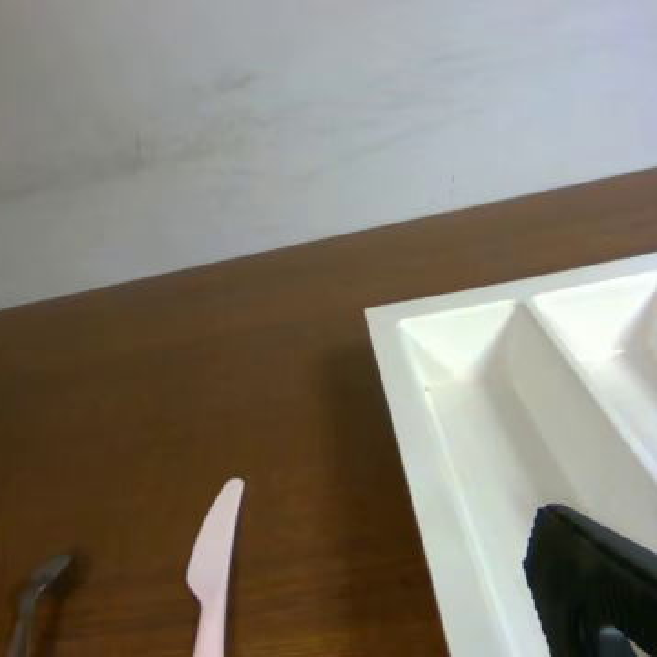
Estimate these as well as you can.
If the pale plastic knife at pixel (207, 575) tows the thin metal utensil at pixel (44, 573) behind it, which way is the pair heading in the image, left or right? Right
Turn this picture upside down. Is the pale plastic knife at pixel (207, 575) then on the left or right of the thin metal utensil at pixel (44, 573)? Left
